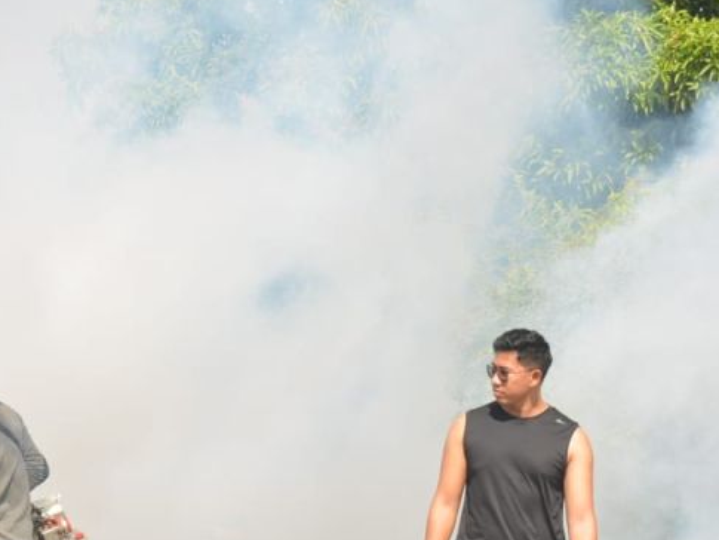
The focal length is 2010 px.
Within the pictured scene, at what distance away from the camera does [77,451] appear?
13131 mm

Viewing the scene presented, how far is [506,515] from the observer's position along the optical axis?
7007 millimetres

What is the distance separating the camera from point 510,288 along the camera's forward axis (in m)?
12.8

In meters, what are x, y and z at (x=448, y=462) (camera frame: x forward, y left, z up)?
(7.20, -0.32, -0.69)

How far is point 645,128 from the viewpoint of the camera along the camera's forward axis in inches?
514

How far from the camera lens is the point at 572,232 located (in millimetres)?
12734

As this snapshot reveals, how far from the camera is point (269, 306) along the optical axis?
14.2 metres

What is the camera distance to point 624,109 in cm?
1302

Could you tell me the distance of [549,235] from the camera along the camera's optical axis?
12871 mm

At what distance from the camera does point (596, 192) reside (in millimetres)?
12913

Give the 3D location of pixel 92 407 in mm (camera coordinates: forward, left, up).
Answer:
(13304, 1779, -913)
